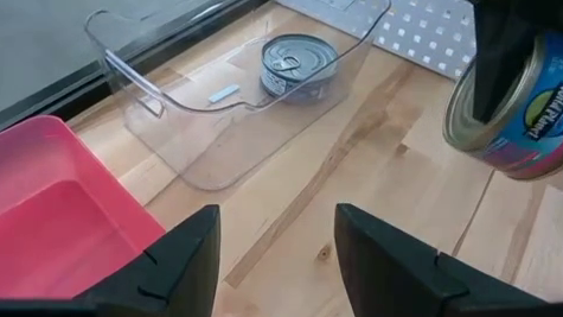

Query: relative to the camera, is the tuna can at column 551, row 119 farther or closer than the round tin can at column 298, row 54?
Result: Closer.
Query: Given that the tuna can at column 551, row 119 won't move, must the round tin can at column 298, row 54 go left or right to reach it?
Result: Right.
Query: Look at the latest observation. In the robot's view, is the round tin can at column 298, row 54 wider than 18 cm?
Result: No.
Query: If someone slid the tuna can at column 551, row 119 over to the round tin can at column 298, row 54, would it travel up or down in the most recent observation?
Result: Up.
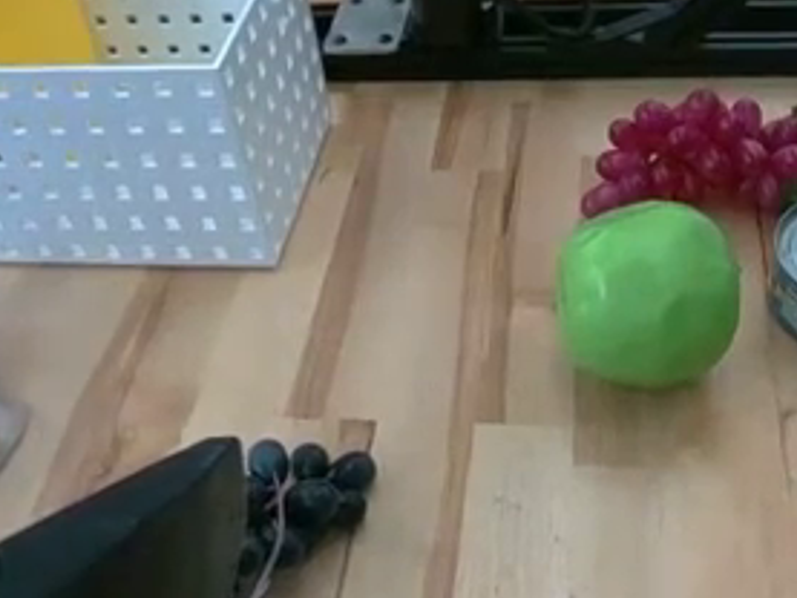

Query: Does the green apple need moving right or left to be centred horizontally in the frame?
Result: Left.
